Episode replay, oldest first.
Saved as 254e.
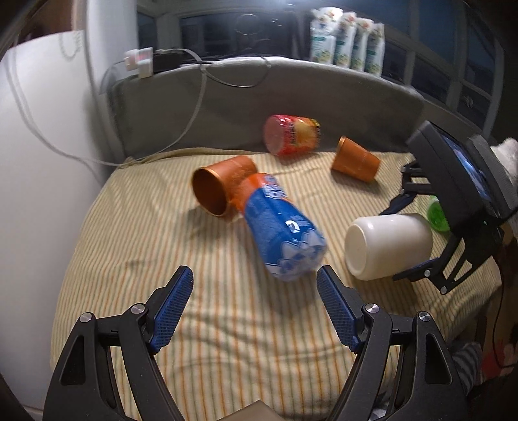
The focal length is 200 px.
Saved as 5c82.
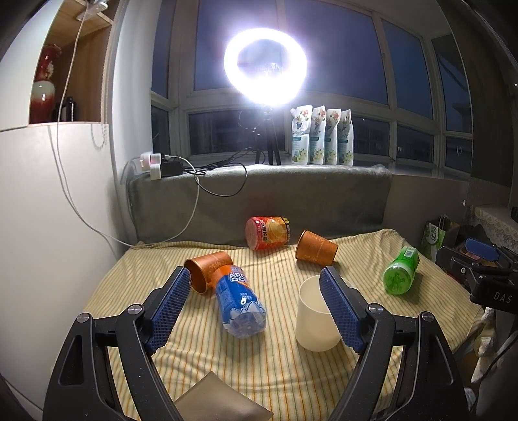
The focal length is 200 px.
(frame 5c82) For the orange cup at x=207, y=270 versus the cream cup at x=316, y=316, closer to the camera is the cream cup.
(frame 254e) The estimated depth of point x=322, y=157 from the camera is 0.397 m.
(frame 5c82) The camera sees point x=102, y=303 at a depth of 0.295 m.
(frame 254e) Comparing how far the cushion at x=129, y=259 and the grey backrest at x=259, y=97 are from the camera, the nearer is the cushion.
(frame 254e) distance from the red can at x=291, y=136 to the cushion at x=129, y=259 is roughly 0.338 m
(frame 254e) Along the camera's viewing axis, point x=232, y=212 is 0.289 m out.
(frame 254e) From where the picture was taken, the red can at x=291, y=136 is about 0.350 m away.
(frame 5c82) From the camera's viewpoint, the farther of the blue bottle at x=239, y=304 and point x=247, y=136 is point x=247, y=136.
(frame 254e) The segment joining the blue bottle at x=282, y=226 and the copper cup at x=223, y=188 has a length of 0.097 m.
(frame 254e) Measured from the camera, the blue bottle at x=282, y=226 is 0.189 m away.
